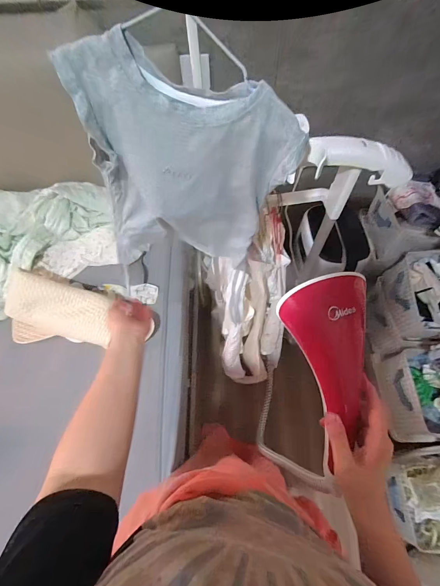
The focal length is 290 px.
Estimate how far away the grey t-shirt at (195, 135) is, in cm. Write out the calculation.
Opposite edges: (88, 140), (308, 140)
Physical size: about 36.3 cm
Size in pixels = 308 - 88 = 220 px
Depth = focal length * physical size / size in pixels = 290 * 36.3 / 220 = 47.9 cm
